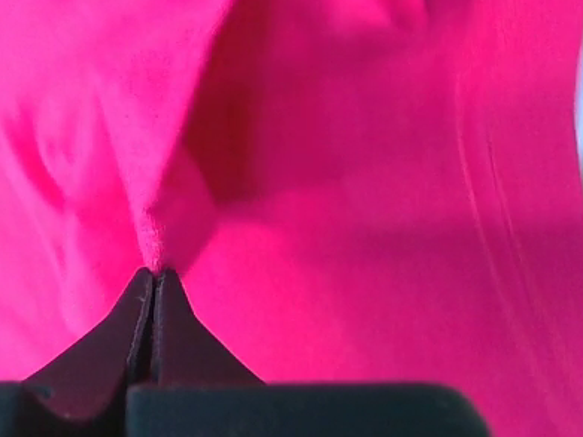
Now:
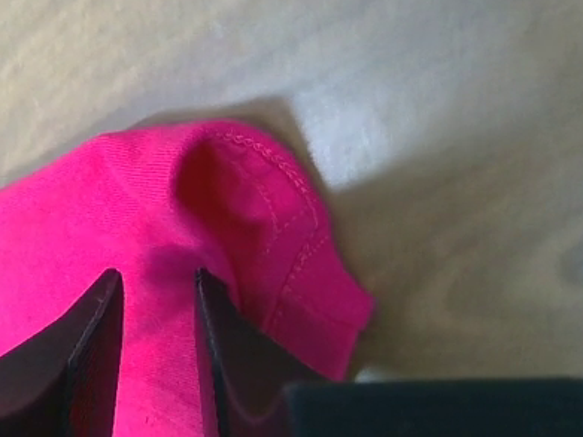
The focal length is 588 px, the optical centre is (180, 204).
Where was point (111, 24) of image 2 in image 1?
out of view
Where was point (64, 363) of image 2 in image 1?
on the gripper
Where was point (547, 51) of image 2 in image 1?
out of view
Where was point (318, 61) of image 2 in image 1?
out of view
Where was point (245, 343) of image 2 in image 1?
on the gripper
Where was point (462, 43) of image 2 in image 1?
out of view
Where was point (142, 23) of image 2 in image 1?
out of view
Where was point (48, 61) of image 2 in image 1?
out of view
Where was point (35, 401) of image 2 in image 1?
on the gripper
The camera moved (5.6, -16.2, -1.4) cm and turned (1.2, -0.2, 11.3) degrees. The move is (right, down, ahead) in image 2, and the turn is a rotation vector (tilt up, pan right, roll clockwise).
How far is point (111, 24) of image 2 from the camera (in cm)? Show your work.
In image 1: out of view, so can't triangulate
Depth ≈ 15.1 cm
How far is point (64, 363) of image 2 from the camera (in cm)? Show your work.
In image 1: it moves with the camera, so can't triangulate
Depth ≈ 8.8 cm
